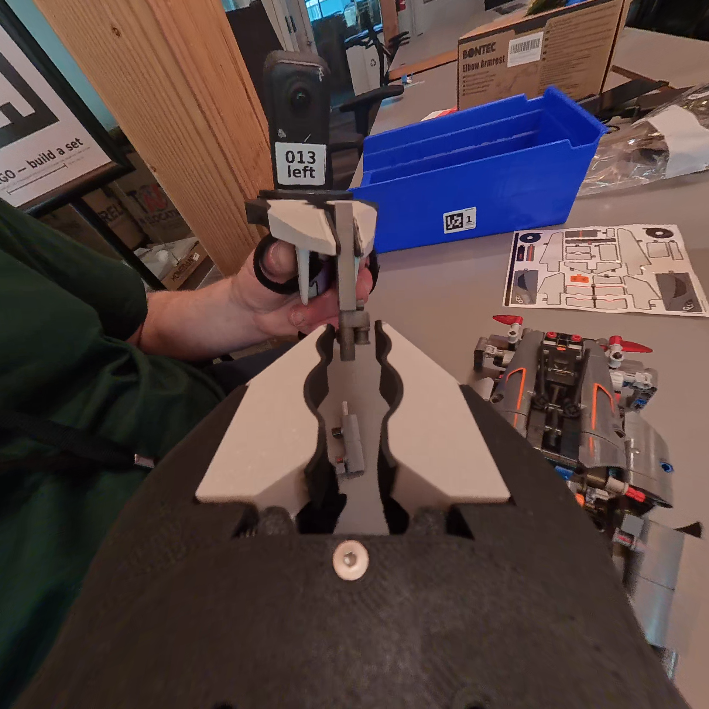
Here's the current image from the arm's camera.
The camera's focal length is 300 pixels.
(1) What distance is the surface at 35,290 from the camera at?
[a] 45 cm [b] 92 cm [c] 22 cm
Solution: c
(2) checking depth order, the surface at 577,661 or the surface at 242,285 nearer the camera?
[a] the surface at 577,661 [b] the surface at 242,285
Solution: a
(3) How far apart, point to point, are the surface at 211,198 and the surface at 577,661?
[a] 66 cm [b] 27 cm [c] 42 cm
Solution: a
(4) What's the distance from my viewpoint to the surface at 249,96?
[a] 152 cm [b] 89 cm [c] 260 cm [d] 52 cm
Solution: d
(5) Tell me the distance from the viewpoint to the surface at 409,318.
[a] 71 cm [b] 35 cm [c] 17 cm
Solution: b
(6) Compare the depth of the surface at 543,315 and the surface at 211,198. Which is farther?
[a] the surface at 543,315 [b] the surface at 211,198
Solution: b
